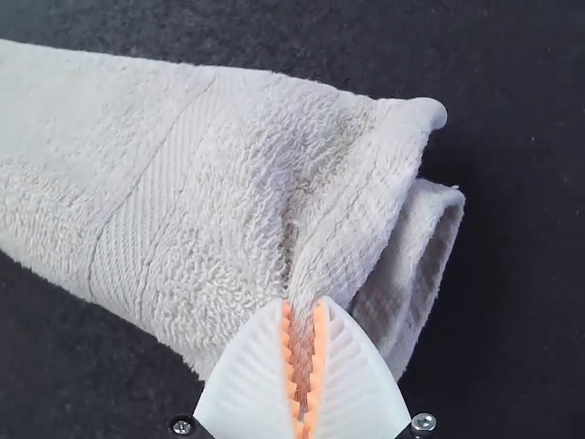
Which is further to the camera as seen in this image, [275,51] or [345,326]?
[275,51]

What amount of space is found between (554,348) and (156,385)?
13.8cm

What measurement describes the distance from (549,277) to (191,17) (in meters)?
0.17

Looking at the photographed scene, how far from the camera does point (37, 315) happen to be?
193mm

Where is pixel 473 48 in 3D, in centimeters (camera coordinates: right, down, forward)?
(6.3, -6.6, 16.1)

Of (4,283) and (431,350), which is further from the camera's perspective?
(4,283)

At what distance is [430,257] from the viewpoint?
0.14m

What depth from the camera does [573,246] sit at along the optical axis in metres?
0.14

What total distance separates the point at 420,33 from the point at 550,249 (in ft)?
0.29

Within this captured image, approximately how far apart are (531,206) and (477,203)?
1.9 centimetres

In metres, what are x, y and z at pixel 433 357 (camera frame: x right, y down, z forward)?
(0.041, 0.039, 0.147)

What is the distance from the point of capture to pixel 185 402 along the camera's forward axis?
0.17 metres

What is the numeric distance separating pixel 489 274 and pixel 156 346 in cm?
11.7

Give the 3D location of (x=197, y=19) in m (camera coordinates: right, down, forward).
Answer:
(-0.044, -0.091, 0.196)

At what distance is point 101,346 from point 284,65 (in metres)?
0.13

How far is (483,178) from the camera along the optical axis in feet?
0.50

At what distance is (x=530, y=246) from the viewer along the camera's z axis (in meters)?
0.14

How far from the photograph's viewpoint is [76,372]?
0.596ft

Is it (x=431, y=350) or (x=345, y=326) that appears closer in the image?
(x=345, y=326)

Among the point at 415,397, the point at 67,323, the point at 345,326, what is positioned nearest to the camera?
the point at 345,326

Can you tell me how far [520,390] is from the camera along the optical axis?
0.14 m

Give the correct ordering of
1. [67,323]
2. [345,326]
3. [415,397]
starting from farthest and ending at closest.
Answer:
[67,323], [415,397], [345,326]

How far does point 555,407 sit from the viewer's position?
0.13m
